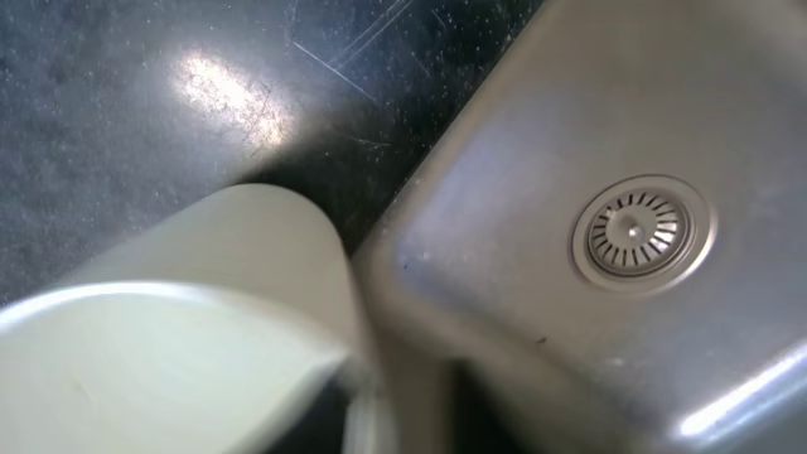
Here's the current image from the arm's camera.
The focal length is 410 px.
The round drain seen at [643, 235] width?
approx. 0.054 m
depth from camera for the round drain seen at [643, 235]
approx. 0.164 m
